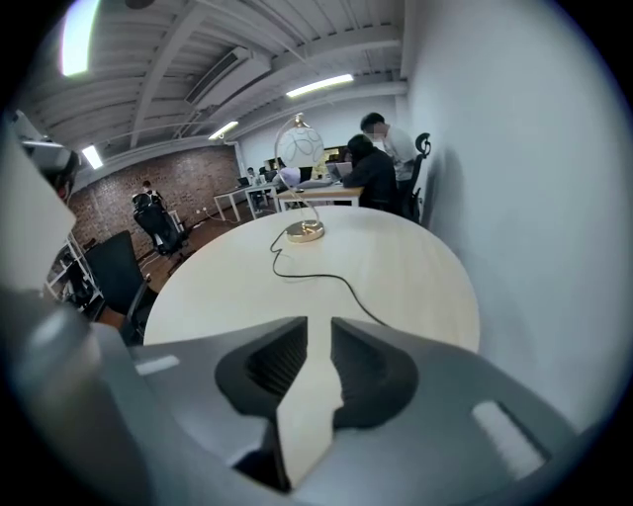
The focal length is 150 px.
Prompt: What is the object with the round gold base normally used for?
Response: Giving light

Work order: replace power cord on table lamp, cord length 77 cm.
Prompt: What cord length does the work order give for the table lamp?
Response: 77 cm

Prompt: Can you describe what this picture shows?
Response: A gripper faces a round pale table with a gold-based lamp and its cord on it, in an office with people at desks, black chairs and a brick wall.

Prompt: For this image, determine the depth of the lamp near (301, 147). Reply in plain English.
Response: Judging by eye, the lamp near (301, 147) is 36.2 cm from the camera.

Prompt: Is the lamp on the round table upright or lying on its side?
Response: Upright

